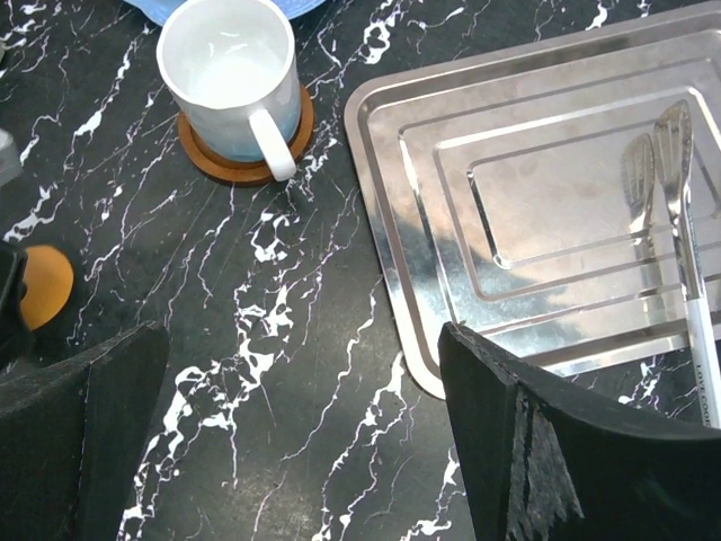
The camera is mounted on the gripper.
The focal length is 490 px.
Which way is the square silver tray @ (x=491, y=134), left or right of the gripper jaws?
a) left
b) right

b

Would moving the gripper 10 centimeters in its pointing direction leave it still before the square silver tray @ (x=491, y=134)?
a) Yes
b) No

a

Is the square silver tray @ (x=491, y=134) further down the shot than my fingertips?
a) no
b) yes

a

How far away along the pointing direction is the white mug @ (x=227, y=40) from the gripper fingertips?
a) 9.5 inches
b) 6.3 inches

a

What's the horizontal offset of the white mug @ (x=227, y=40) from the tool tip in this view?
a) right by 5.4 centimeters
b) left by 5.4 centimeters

b

